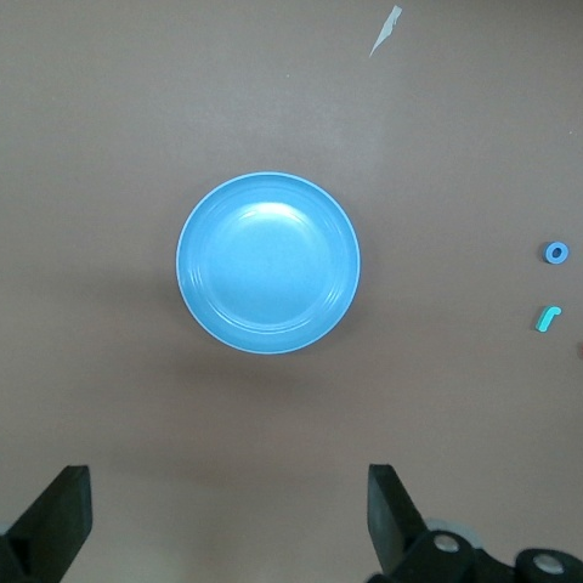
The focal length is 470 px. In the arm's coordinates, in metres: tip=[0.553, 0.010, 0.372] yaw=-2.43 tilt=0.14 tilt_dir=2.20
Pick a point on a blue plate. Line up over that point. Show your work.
Blue plate: at (266, 262)
Going straight down, the gripper lands at: (254, 276)
Gap right in the image ≈ 0.014 m
Gap up in the image ≈ 0.014 m
Image right, in the arm's axes = (cos(yaw), sin(yaw)) = (cos(-2.43), sin(-2.43)) = (-0.757, -0.653)
Image up, in the arm's axes = (-sin(yaw), cos(yaw)) = (0.653, -0.757)
Move = gap right * image right + gap up * image up = 0.014 * (-0.757, -0.653) + 0.014 * (0.653, -0.757) = (-0.001, -0.020) m
New position = tip + move = (0.553, 0.010) + (-0.001, -0.020) = (0.552, -0.010) m
Length of the move = sqrt((-0.001)^2 + (-0.020)^2) = 0.02002 m
Lined up before the move (within 0.02 m)? 0.02002 >= 0.02, so no
